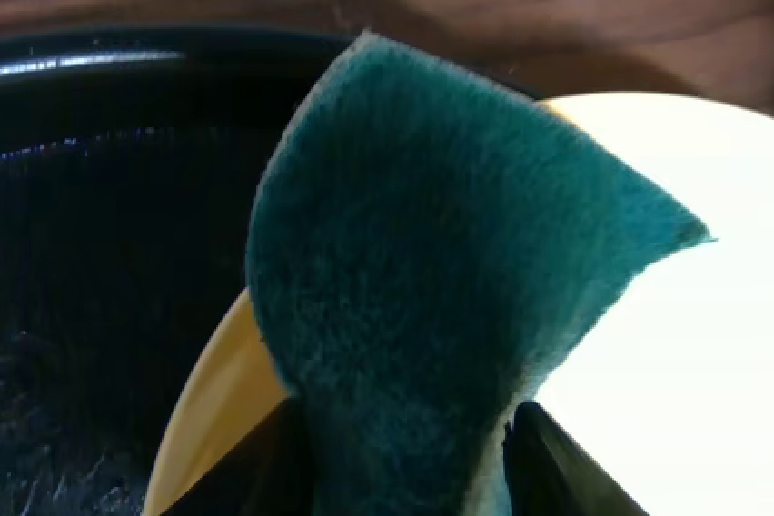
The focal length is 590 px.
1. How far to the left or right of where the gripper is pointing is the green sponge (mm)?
8 millimeters right
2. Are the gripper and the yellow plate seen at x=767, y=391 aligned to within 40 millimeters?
No
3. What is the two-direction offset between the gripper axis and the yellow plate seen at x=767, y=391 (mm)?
91 millimeters right, then 31 millimeters down
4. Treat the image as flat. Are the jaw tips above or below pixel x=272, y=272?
Below
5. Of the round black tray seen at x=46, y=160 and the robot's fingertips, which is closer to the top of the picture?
The round black tray seen at x=46, y=160
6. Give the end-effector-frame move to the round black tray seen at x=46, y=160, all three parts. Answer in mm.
74 millimeters left, then 31 millimeters up, then 42 millimeters forward
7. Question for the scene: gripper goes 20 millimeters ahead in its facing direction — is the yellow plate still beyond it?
Yes
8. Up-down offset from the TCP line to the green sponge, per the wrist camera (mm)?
34 millimeters up
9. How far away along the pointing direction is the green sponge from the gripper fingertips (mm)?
About 5 millimeters
